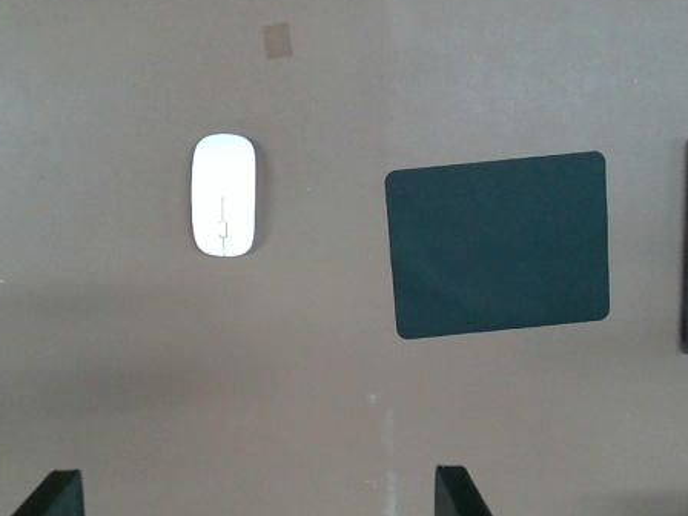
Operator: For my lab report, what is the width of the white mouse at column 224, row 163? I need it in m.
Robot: 0.058 metres.
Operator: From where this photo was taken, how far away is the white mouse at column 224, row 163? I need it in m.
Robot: 0.546 metres.
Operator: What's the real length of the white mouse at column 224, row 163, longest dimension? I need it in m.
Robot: 0.112 metres.
